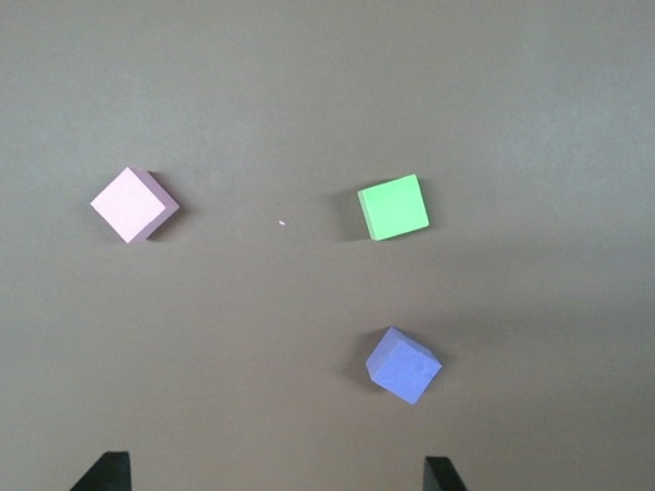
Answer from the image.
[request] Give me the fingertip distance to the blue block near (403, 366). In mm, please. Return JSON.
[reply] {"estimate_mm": 432}
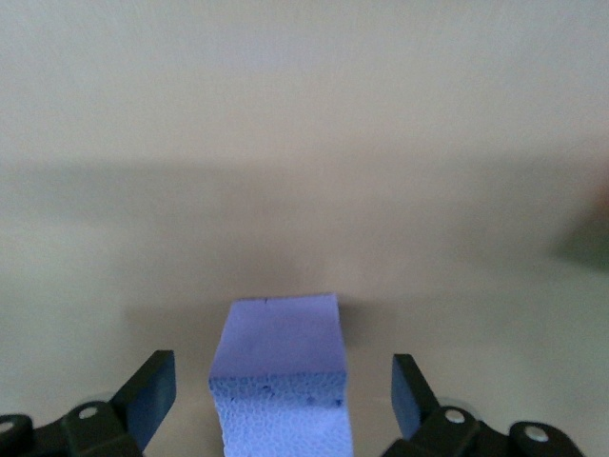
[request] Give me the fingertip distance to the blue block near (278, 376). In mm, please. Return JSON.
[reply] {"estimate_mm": 8}
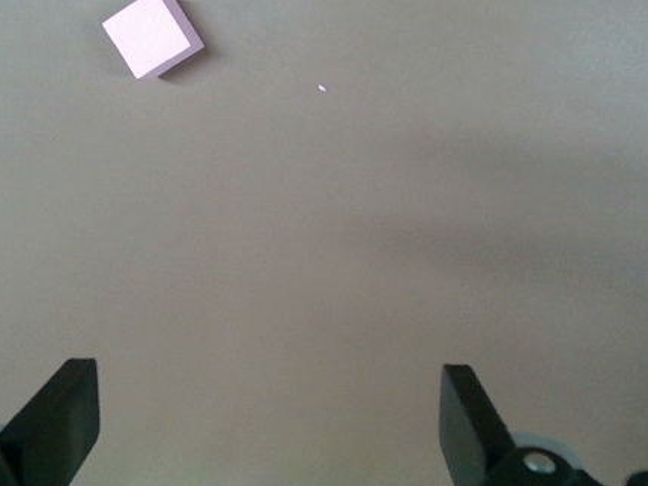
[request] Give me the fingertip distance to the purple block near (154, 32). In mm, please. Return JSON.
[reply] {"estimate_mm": 434}
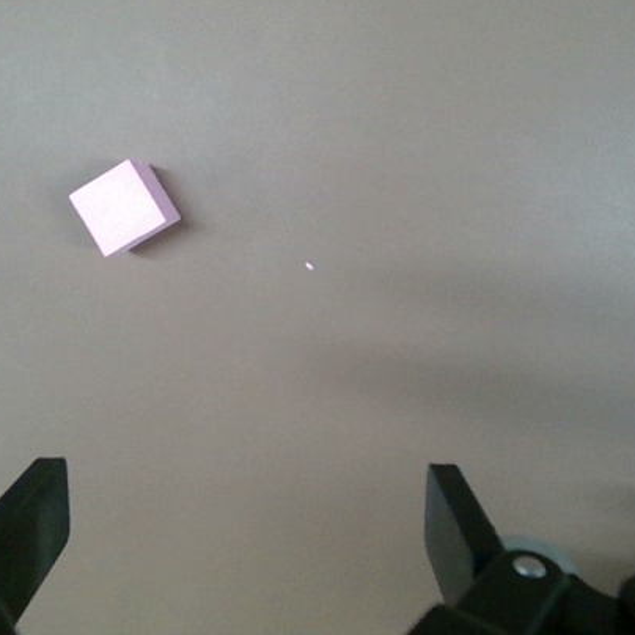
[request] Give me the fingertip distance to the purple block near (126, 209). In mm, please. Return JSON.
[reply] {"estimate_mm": 377}
